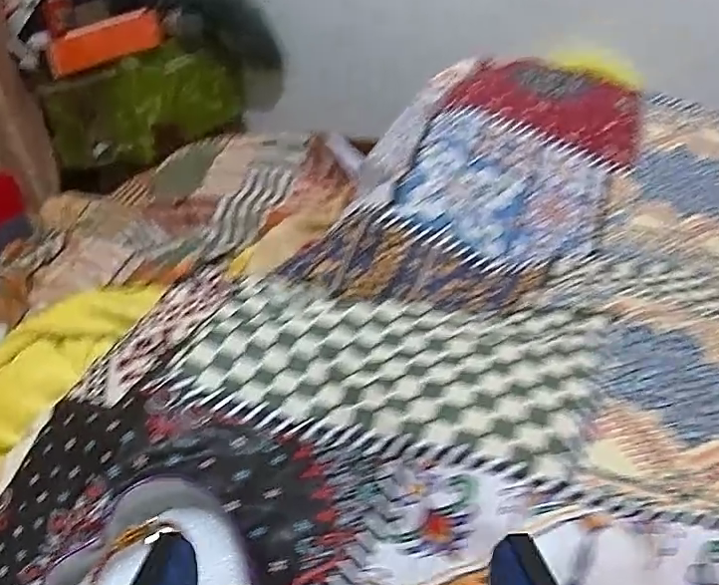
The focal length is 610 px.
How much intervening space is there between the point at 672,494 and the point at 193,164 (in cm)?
108.0

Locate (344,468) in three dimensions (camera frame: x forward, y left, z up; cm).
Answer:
(31.1, 0.8, -9.1)

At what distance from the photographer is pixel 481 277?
56.6 centimetres

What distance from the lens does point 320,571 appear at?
261mm

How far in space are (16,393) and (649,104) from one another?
2.625 ft

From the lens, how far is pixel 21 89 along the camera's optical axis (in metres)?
1.56

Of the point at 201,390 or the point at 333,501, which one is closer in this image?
the point at 333,501

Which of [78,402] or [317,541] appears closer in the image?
[317,541]

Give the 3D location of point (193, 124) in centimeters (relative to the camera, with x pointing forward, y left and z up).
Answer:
(162.5, 45.0, 47.8)

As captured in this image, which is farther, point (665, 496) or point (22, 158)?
point (22, 158)

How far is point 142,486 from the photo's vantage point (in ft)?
0.90

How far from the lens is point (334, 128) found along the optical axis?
1.79 meters

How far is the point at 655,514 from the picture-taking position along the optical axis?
25.0cm

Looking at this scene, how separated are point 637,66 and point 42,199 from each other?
1663 mm

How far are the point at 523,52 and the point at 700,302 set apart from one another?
1.14 m

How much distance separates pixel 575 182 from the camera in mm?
652

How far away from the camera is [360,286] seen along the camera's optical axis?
0.54 m

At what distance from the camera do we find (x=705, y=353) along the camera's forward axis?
1.269ft

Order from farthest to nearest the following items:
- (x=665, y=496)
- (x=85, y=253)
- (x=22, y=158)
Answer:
(x=22, y=158), (x=85, y=253), (x=665, y=496)

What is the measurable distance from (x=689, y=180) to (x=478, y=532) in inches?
21.72

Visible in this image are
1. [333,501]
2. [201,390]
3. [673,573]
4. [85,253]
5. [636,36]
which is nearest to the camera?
[673,573]

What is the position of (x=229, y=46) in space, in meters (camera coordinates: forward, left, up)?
(1.636, 0.358, 0.713)

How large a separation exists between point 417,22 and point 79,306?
128.3 cm
